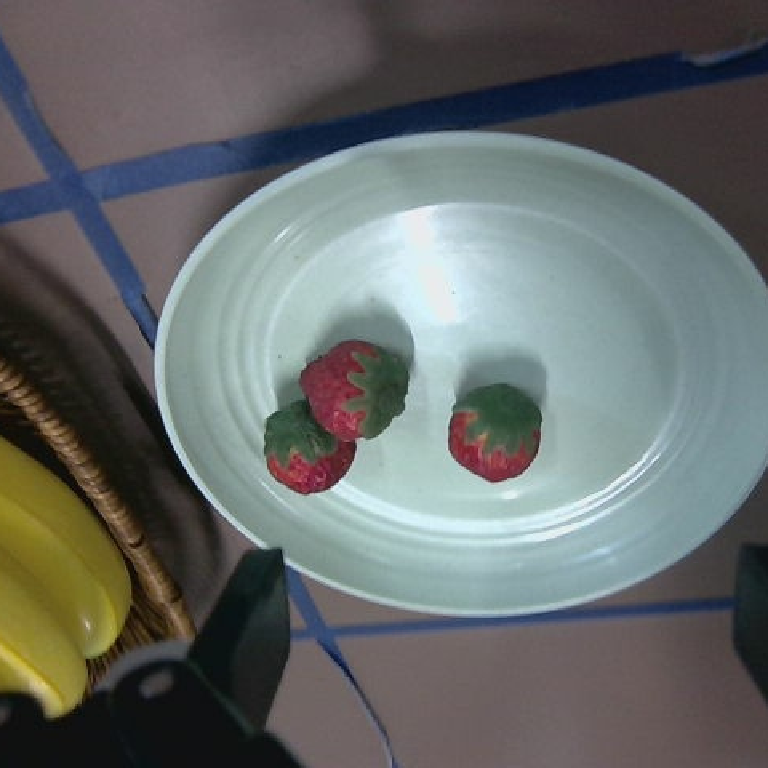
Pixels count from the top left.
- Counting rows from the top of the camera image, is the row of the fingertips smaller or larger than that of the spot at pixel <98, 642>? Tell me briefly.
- The row number is smaller for the fingertips.
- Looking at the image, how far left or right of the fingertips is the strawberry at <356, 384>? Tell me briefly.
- 4.3 cm to the left or so.
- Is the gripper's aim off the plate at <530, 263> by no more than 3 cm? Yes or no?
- No
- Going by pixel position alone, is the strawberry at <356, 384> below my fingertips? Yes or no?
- No.
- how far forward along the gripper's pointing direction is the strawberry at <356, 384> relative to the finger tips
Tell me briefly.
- 7.0 cm.
